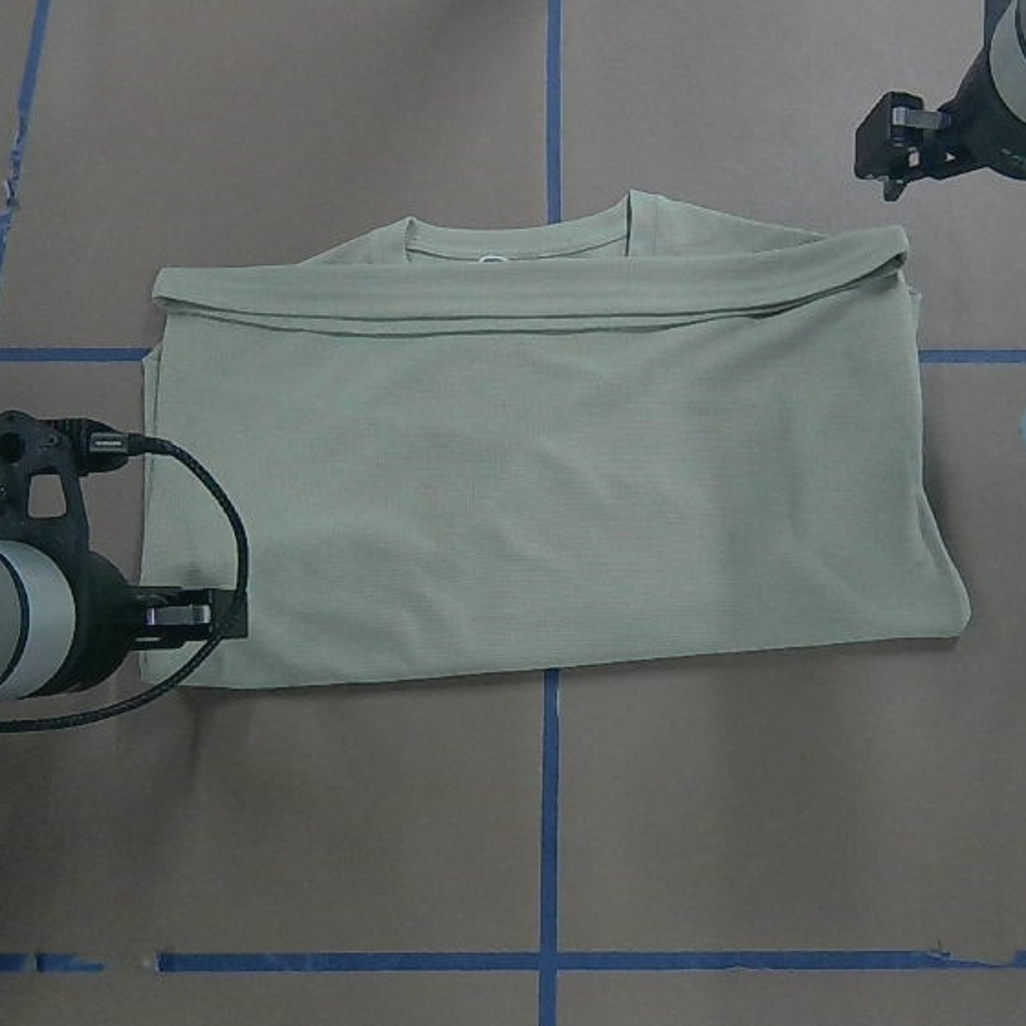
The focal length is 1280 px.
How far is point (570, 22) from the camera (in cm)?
99.9
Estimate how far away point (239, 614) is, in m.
0.720
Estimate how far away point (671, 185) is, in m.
0.954
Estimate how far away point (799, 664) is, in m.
0.823
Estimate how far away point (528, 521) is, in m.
0.842
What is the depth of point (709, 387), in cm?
87.9
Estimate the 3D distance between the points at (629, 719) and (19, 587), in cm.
38.4
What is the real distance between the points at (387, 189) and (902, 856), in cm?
58.5
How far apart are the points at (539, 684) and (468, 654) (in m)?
0.050
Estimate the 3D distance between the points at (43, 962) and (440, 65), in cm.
68.4
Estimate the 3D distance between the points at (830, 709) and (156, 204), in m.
0.598
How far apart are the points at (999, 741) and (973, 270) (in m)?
0.342
